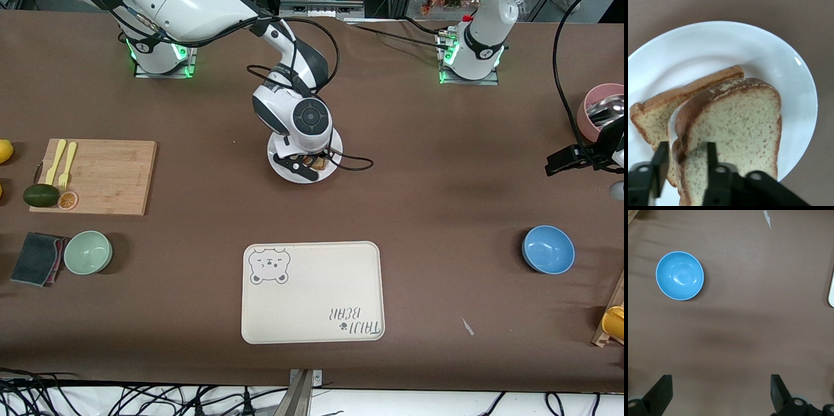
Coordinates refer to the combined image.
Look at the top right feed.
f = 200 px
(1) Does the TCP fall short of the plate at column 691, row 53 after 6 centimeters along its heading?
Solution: No.
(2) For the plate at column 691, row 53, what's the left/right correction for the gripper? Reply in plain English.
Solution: 0.1 centimeters to the right.
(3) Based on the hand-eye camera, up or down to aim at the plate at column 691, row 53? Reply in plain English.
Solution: Up, toward the plate at column 691, row 53.
